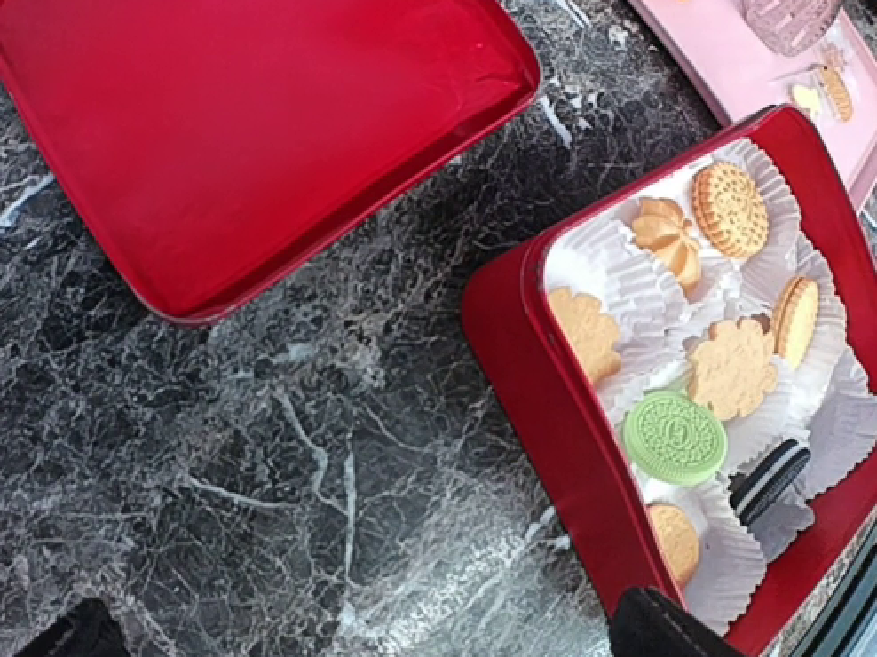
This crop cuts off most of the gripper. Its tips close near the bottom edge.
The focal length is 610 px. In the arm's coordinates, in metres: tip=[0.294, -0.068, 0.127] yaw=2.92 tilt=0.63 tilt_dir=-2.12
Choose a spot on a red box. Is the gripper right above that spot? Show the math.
Red box: pixel (547, 398)
Where the gripper would land: (295, 525)
Offset right in the image ≈ 0.077 m
Offset up in the image ≈ 0.042 m
Image right, in the arm's axes = (cos(yaw), sin(yaw)) = (cos(2.92), sin(2.92)) = (-0.976, 0.220)
Image up, in the arm's axes = (-sin(yaw), cos(yaw)) = (-0.220, -0.976)
Move = offset right × image right + offset up × image up = 0.077 × (-0.976, 0.220) + 0.042 × (-0.220, -0.976) = (-0.084, -0.024) m
Goal = tip + move = (0.294, -0.068) + (-0.084, -0.024) = (0.210, -0.092) m
Distance to move = √((-0.084)² + (-0.024)²) = 0.087 m
Lined up (within 0.02 m)? 0.087 ≥ 0.02, so no
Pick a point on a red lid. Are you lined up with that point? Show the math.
Red lid: pixel (237, 63)
Where the gripper would land: (295, 525)
Offset right in the image ≈ -0.025 m
Offset up in the image ≈ 0.172 m
Image right, in the arm's axes = (cos(yaw), sin(yaw)) = (cos(2.92), sin(2.92)) = (-0.976, 0.220)
Image up, in the arm's axes = (-sin(yaw), cos(yaw)) = (-0.220, -0.976)
Move = offset right × image right + offset up × image up = -0.025 × (-0.976, 0.220) + 0.172 × (-0.220, -0.976) = (-0.013, -0.173) m
Goal = tip + move = (0.294, -0.068) + (-0.013, -0.173) = (0.281, -0.241) m
Distance to move = √((-0.013)² + (-0.173)²) = 0.173 m
Lined up (within 0.02 m)? 0.173 ≥ 0.02, so no
